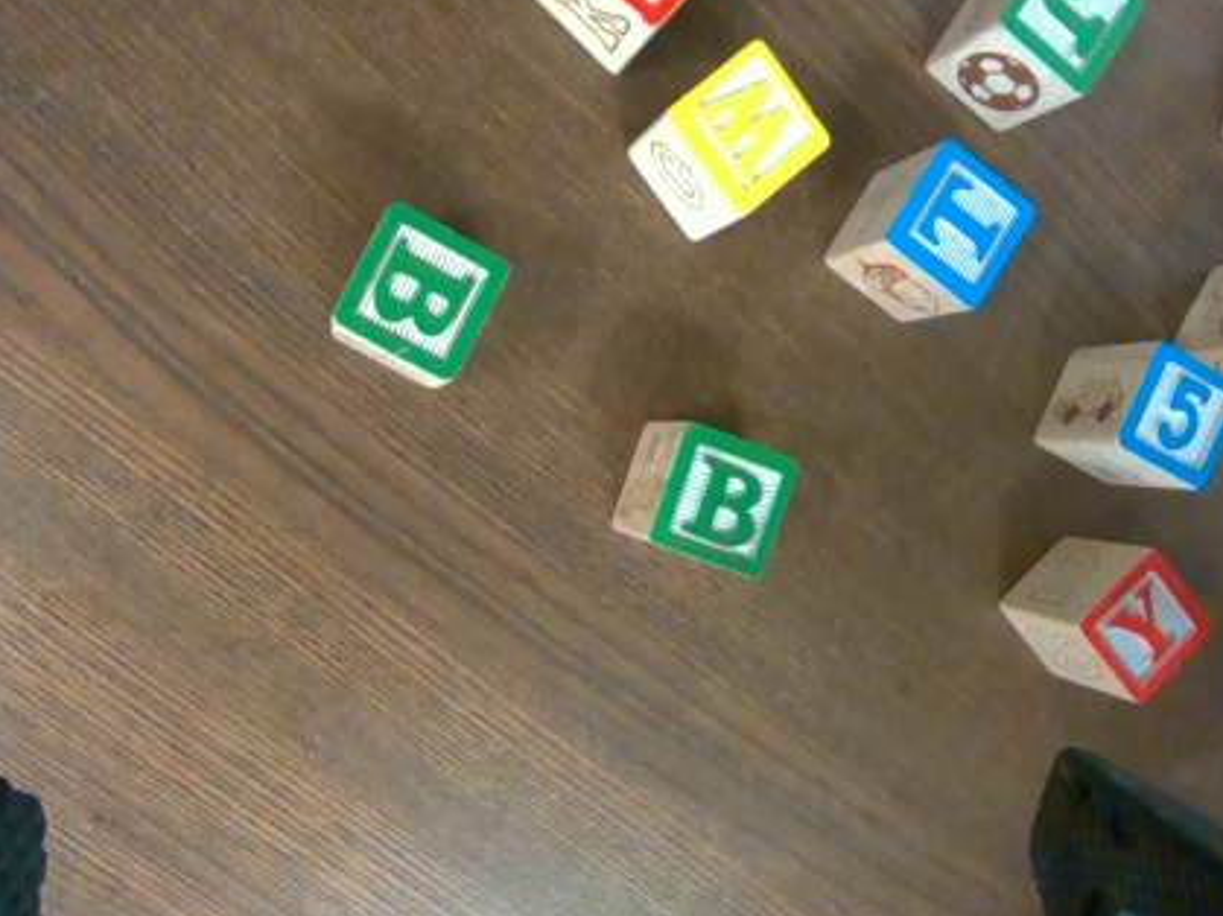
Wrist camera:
Given that the blue-lettered cube at 1139,418 won't move, must the block at 737,138 go left or right to reach it? -> right
With the block at 737,138 as the fixed target, is the blue-lettered cube at 1139,418 moved down or up in the image? -> up
Is the block at 737,138 too wide to grasp if the fingers open to 6 cm? (Y/N) -> N
